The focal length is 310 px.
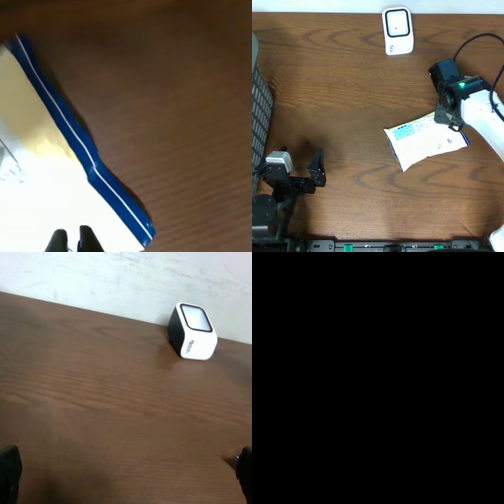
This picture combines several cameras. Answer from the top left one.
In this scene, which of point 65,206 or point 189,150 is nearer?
point 65,206

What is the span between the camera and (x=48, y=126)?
0.16m

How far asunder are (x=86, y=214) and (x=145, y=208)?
0.119ft

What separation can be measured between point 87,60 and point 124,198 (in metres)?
0.08

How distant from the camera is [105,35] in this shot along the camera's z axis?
167 mm

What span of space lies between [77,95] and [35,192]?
5.8 cm

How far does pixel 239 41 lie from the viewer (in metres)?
0.20

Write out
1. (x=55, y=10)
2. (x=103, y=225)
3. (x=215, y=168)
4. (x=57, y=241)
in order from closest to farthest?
1. (x=57, y=241)
2. (x=55, y=10)
3. (x=103, y=225)
4. (x=215, y=168)

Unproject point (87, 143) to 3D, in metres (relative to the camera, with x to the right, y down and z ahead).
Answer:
(-0.022, 0.010, 0.171)

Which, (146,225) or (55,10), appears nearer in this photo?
(55,10)

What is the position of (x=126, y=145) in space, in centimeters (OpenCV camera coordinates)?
(0.0, 1.1, 18.0)

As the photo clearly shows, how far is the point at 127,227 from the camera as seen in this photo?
188 millimetres

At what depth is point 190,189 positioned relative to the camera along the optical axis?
0.20 metres

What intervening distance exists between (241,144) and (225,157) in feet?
0.04

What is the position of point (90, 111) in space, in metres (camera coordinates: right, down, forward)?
(-0.020, -0.008, 0.170)

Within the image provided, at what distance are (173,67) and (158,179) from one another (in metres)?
0.07

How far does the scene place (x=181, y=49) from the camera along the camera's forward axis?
0.604 feet

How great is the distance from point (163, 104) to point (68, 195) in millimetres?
74

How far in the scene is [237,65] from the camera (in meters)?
0.20

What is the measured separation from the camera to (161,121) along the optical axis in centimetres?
18.6

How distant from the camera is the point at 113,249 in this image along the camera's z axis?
0.19 m

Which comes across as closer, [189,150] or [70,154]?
[70,154]

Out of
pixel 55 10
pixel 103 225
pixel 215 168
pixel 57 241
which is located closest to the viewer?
pixel 57 241
